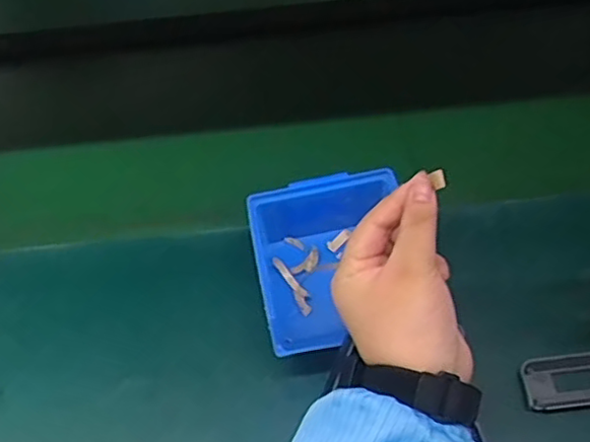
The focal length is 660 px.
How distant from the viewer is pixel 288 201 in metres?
0.54

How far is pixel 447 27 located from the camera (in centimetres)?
80.3

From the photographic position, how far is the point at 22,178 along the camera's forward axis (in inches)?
26.72

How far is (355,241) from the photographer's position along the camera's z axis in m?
0.41

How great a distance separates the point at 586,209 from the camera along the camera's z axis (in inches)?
21.58

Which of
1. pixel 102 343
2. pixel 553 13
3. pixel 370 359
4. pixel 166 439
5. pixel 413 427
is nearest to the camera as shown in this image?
pixel 413 427

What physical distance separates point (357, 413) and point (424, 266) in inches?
3.57

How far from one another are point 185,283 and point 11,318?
0.490ft

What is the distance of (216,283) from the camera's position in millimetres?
558

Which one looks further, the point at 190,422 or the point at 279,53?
the point at 279,53

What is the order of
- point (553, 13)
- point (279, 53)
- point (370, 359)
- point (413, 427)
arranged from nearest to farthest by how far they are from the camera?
1. point (413, 427)
2. point (370, 359)
3. point (553, 13)
4. point (279, 53)

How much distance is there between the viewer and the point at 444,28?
2.638 feet

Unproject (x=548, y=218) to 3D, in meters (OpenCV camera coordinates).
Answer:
(0.219, -0.002, 0.561)

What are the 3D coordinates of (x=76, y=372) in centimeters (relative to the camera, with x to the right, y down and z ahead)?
(-17.5, 12.2, 53.4)

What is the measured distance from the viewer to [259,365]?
513 mm

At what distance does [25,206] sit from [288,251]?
0.28m

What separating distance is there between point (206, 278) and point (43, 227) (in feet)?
0.65

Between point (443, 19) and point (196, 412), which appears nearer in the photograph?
point (196, 412)

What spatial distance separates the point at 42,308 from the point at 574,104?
546 mm

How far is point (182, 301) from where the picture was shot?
0.55 metres

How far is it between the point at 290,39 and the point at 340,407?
0.64 meters

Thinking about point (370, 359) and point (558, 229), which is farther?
point (558, 229)

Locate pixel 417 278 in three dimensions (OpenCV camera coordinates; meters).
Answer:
(0.070, 0.033, 0.374)
